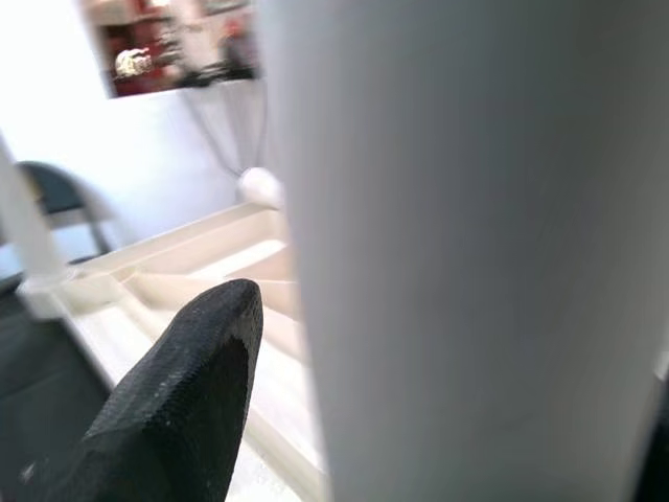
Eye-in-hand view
(1) Find the depth of the leg at pixel (471, 251). Report lengths in meters. Digits only.
Solution: 0.046
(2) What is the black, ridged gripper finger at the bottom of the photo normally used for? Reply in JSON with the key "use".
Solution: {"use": "gripping and holding objects"}
(3) Which sits further from the lens, point (430, 242) or point (31, 469)?
Solution: point (31, 469)
(4) How far is point (413, 19) from where the picture was taken (meters)? Digits only.
Solution: 0.037
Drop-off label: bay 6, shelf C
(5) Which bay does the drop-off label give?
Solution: The label gives bay 6.
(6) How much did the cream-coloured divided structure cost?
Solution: The photo doesn't show what it cost, so I can't tell.
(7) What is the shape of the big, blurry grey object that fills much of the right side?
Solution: Roughly cylindrical
